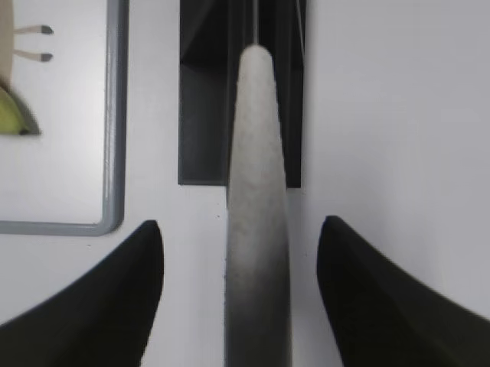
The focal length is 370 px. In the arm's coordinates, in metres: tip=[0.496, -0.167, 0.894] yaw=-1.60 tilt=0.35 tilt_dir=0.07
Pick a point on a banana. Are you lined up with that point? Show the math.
Banana: at (12, 122)
Going straight down, the gripper lands at: (242, 247)
Error right in the image: about -0.127 m
Error up in the image: about 0.043 m
Image right, in the arm's axes = (cos(yaw), sin(yaw)) = (cos(-1.60), sin(-1.60)) = (-0.029, -1.000)
Image up, in the arm's axes = (-sin(yaw), cos(yaw)) = (1.000, -0.029)
Move = error right * image right + error up * image up = -0.127 * (-0.029, -1.000) + 0.043 * (1.000, -0.029) = (0.047, 0.126) m
Target = tip + move = (0.496, -0.167) + (0.047, 0.126) = (0.543, -0.041) m
Distance to move = sqrt(0.047^2 + 0.126^2) = 0.134 m
Lined up (within 0.02 m)? 0.134 >= 0.02, so no
